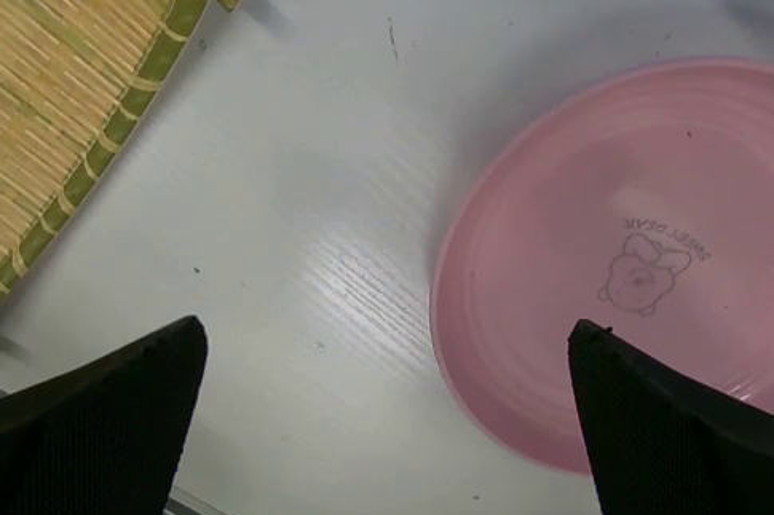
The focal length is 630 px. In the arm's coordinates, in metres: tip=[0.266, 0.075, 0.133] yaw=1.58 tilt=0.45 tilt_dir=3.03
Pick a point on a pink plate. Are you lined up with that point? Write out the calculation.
Pink plate: pixel (706, 206)
Spot straight below the gripper: (381, 178)
Offset right in the image ~ 0.140 m
Offset up in the image ~ -0.014 m
Image right, in the arm's axes = (cos(yaw), sin(yaw)) = (cos(1.58), sin(1.58)) = (-0.009, 1.000)
Image up, in the arm's axes = (-sin(yaw), cos(yaw)) = (-1.000, -0.009)
Move = offset right * image right + offset up * image up = 0.140 * (-0.009, 1.000) + (-0.014) * (-1.000, -0.009) = (0.013, 0.140) m
Target = tip + move = (0.266, 0.075) + (0.013, 0.140) = (0.279, 0.215) m
Length of the move = sqrt(0.013**2 + 0.140**2) = 0.141 m
Lined up (within 0.02 m)? 0.141 >= 0.02, so no
